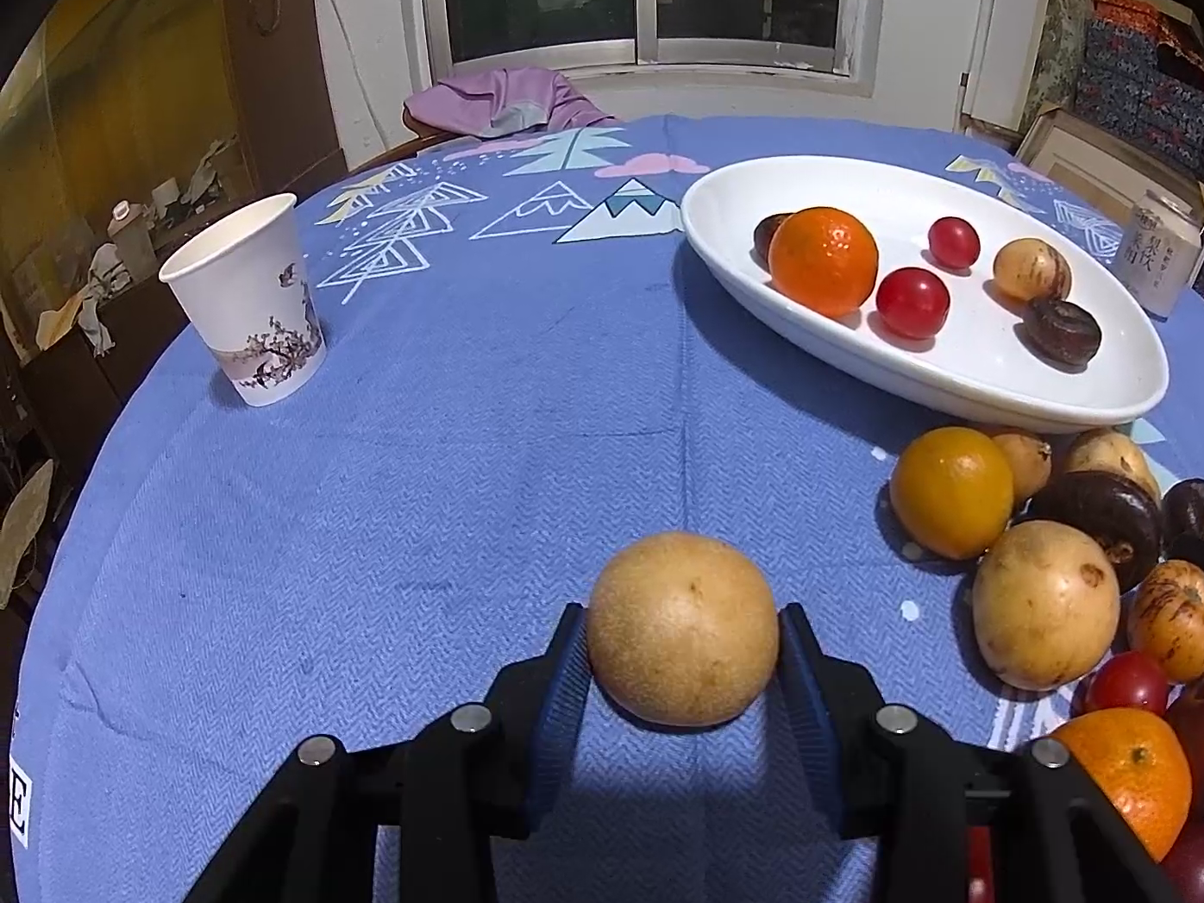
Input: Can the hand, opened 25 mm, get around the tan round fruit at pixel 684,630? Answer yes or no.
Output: No.
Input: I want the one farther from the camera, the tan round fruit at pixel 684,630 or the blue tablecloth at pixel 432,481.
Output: blue tablecloth
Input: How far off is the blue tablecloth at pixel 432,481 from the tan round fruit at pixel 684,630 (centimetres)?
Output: 10.9
